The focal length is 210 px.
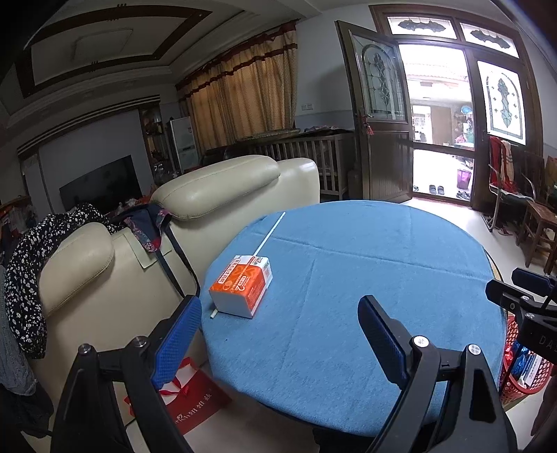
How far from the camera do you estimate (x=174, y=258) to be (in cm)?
55.6

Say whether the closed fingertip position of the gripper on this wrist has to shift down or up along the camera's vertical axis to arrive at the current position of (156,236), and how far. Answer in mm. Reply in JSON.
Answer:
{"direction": "up", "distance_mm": 44}

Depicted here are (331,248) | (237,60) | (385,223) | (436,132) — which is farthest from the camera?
(237,60)

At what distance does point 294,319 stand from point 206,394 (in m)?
0.615

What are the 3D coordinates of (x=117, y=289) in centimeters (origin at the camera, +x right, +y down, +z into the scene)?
(-40.9, 12.6, 42.0)

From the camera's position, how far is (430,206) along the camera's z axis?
2.150m

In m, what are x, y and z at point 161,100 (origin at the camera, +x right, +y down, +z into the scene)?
(-2.471, -2.938, 3.306)

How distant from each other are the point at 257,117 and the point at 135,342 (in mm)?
3460

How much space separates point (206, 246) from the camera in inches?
25.22

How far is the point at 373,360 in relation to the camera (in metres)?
0.275

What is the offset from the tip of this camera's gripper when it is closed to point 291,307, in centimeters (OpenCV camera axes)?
(2.7, 10.2, 28.6)

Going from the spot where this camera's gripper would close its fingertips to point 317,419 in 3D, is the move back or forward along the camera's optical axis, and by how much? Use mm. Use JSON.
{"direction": "forward", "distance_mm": 80}

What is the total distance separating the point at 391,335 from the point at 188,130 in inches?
181.58

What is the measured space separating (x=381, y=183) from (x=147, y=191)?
12.606 feet

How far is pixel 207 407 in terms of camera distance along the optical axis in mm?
642

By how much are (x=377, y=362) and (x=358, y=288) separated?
18.4 centimetres

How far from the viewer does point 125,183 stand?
3136mm

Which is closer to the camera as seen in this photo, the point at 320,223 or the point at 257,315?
the point at 257,315

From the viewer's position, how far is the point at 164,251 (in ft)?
1.735

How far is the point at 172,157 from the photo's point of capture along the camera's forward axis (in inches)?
146.51

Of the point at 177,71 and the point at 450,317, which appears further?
the point at 177,71

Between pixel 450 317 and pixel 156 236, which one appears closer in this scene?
pixel 450 317

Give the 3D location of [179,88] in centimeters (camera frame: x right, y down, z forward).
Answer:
(-209.8, -320.7, 335.9)

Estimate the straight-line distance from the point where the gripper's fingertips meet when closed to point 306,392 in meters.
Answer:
0.228

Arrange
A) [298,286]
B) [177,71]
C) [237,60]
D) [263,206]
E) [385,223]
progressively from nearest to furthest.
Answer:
[298,286] < [385,223] < [263,206] < [237,60] < [177,71]

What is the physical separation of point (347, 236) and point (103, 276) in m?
0.688

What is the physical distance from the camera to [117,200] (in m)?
3.045
